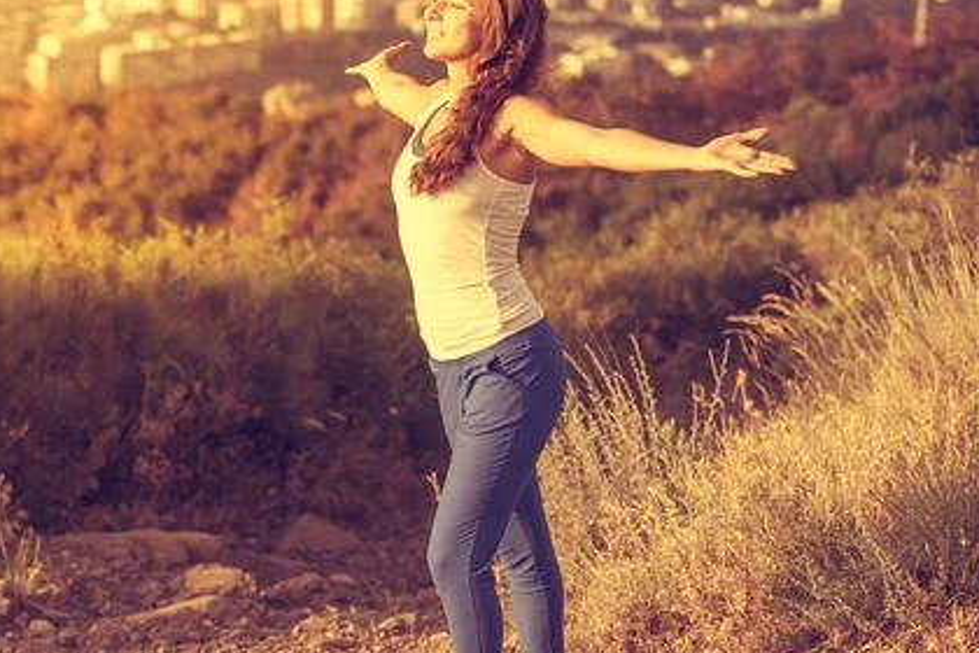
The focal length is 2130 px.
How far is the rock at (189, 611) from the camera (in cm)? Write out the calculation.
Edges: (125, 623), (235, 600)
Physical size: about 36.5 cm
Size in pixels = sqrt((235 - 125)^2 + (623 - 600)^2) = 112 px
Depth = focal length * physical size / size in pixels = 2130 * 36.5 / 112 = 694.2 cm
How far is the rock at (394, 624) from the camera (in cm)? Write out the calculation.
Edges: (376, 626), (417, 621)
Physical size: about 12.7 cm
Size in pixels = sqrt((417 - 376)^2 + (626 - 621)^2) = 41 px
Depth = focal length * physical size / size in pixels = 2130 * 12.7 / 41 = 659.8 cm
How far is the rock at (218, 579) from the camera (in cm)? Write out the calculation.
Edges: (182, 580), (254, 579)
Physical size: about 25.0 cm
Size in pixels = sqrt((254 - 182)^2 + (580 - 579)^2) = 72 px
Depth = focal length * physical size / size in pixels = 2130 * 25.0 / 72 = 739.6 cm
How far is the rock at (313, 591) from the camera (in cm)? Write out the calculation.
Edges: (261, 592), (354, 585)
Physical size: about 32.9 cm
Size in pixels = sqrt((354 - 261)^2 + (592 - 585)^2) = 93 px
Depth = focal length * physical size / size in pixels = 2130 * 32.9 / 93 = 753.5 cm
